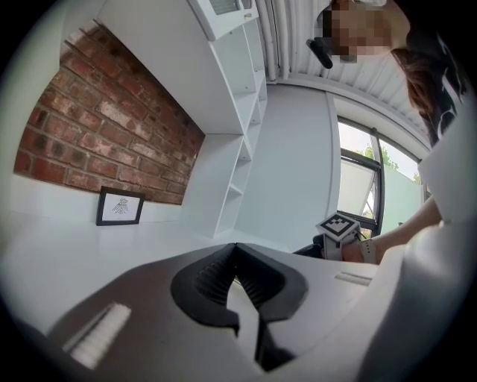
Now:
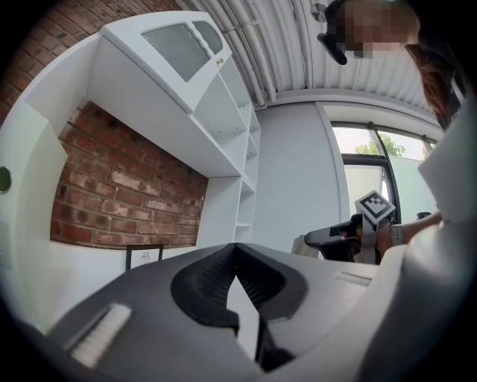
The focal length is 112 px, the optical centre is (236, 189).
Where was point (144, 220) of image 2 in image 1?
[127, 165]
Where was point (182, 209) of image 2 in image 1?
[172, 162]
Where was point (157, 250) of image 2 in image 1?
[137, 199]
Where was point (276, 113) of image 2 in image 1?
[285, 91]
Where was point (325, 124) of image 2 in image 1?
[331, 117]
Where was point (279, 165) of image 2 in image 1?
[279, 142]
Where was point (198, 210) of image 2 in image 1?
[188, 168]
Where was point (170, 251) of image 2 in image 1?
[151, 205]
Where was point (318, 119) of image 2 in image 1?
[326, 109]
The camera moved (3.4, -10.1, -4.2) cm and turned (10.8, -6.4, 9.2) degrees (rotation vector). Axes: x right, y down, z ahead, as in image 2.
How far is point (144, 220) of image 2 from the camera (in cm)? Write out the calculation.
Match in image 1: (127, 165)
Lens distortion: too large to triangulate
Depth ≈ 40.7 cm
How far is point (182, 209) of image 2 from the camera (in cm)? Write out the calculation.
Match in image 1: (172, 162)
Lens distortion: too large to triangulate
Depth ≈ 61.5 cm
